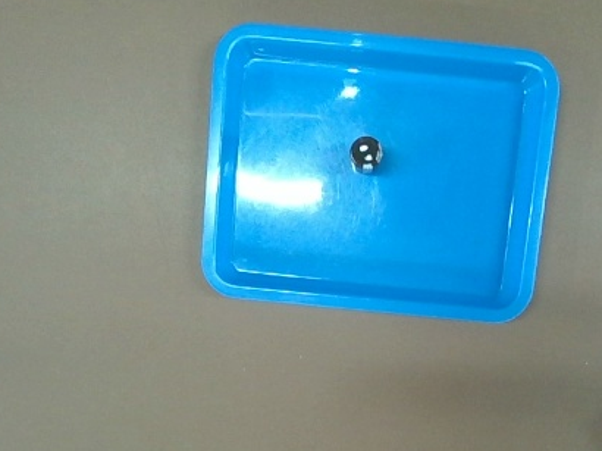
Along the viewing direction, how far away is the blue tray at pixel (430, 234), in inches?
23.3 inches
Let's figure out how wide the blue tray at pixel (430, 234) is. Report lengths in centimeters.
33.1 centimeters
